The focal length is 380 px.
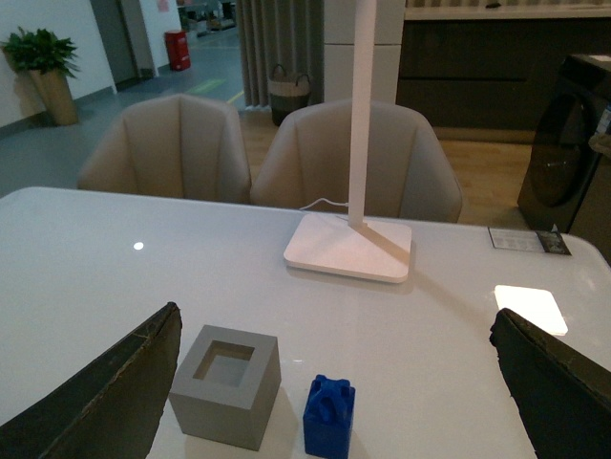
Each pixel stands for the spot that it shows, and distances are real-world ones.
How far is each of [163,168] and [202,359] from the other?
80.0 centimetres

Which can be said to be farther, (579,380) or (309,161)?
(309,161)

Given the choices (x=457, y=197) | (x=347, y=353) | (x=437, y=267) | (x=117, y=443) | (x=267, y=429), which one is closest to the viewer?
(x=117, y=443)

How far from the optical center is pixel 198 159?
105.0cm

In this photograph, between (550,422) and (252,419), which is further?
(252,419)

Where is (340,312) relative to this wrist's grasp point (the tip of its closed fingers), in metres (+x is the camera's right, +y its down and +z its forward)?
(0.045, 0.097, 0.481)

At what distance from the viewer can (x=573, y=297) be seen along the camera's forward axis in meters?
0.596

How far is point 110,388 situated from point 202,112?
1046 mm

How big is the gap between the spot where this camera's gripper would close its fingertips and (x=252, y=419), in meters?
0.317

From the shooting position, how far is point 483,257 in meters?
0.688

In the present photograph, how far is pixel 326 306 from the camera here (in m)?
0.592

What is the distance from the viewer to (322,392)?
0.358m

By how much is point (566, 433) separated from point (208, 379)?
1.234 ft

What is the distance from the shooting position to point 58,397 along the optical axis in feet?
0.217

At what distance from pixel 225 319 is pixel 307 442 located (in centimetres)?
23.7

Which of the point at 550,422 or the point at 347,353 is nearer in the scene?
the point at 550,422

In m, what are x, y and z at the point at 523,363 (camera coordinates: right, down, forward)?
(0.050, 0.030, 0.087)

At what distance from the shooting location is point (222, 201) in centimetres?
101.5

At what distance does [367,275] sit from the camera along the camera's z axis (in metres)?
0.627

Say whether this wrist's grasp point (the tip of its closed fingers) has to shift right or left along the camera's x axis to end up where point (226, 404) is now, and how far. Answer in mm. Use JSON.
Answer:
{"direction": "left", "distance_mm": 83}

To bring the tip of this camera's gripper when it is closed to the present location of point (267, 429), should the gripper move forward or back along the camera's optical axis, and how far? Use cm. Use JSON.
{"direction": "forward", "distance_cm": 32.1}

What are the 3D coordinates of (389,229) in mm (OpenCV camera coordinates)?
(159, -8, 729)

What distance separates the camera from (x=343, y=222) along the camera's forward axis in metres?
0.756

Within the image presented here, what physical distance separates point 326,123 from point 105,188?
0.615 meters

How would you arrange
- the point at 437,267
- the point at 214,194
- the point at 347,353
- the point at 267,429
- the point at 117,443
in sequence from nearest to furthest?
the point at 117,443
the point at 267,429
the point at 347,353
the point at 437,267
the point at 214,194

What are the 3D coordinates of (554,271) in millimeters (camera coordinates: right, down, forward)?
(430, 64, 653)

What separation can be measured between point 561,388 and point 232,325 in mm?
517
